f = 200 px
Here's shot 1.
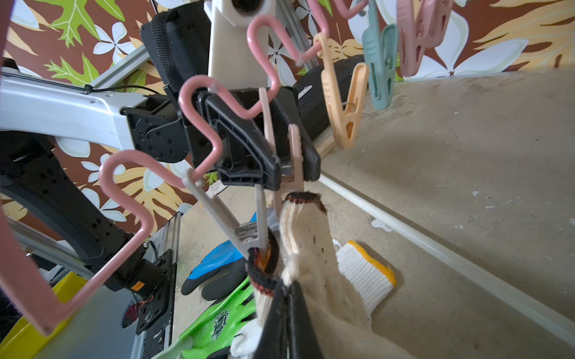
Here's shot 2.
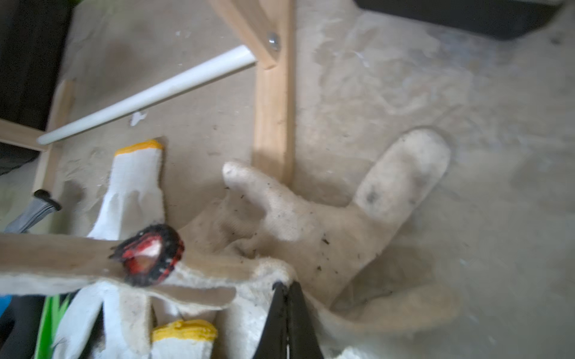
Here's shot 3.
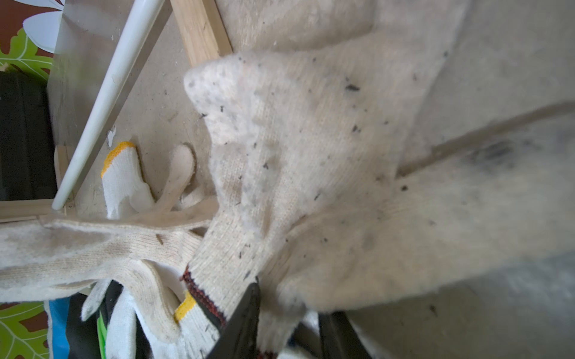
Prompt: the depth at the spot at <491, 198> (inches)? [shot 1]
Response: Estimated at 9.0 inches.

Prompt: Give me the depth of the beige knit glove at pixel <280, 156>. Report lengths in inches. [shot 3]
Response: 3.3 inches, roughly.

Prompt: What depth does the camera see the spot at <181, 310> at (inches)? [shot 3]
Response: Estimated at 5.6 inches.

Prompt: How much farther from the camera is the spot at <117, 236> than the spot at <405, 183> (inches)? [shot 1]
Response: Something like 4.4 inches.

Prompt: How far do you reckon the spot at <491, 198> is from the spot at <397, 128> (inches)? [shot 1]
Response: It's about 7.9 inches.

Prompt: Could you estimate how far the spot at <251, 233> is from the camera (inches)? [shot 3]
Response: Close to 3.8 inches.

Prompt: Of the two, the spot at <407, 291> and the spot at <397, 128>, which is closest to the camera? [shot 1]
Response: The closer one is the spot at <407, 291>.

